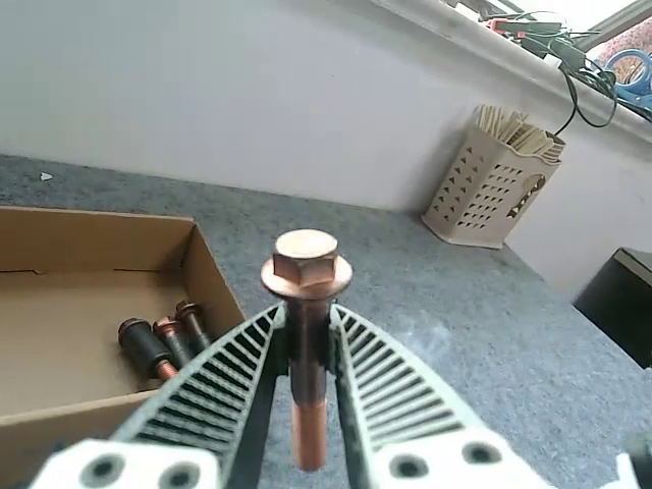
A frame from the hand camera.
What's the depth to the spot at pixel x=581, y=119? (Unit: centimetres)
74.7
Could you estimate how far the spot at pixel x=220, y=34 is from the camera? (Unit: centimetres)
42.9
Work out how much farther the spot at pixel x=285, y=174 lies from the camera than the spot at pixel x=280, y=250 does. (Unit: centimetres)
45.1
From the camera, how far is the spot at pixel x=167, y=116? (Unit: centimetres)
45.4
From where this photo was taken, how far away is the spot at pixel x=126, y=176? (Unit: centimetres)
46.6
